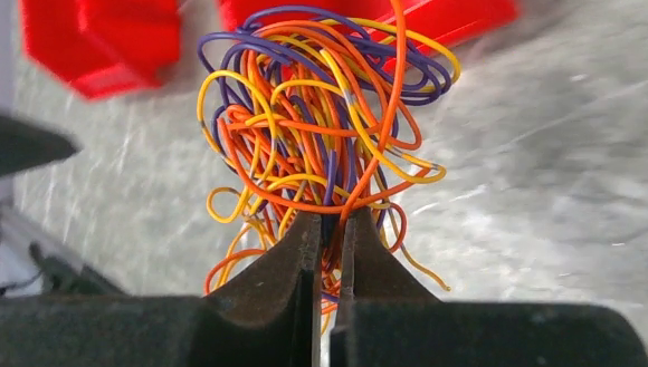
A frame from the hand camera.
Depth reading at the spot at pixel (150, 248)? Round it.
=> 47cm
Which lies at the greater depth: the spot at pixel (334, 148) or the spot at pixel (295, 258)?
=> the spot at pixel (334, 148)
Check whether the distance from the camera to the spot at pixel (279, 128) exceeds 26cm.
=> nope
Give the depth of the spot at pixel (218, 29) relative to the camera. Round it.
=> 36cm
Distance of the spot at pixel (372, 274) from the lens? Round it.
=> 9cm
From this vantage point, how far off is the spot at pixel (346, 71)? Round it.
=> 13cm
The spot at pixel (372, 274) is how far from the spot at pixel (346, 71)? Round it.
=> 6cm
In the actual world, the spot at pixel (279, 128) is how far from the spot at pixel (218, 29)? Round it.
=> 26cm
